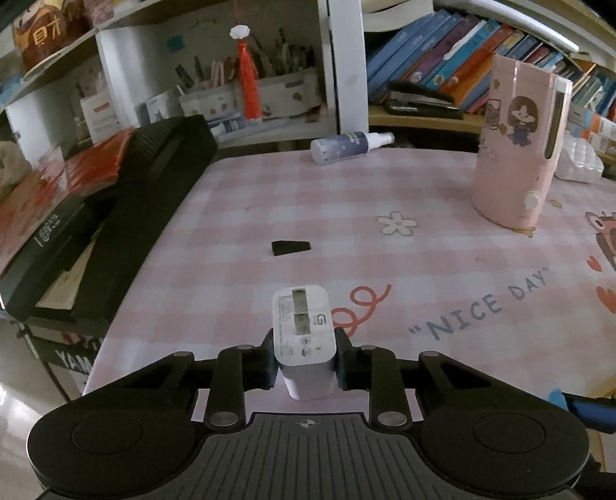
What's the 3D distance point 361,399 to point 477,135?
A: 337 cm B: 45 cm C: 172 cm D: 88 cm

B

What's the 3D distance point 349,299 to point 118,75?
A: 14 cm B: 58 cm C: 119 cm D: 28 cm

B

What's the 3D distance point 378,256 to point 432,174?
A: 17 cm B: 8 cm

A

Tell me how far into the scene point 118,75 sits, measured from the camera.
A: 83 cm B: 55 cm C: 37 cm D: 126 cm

C

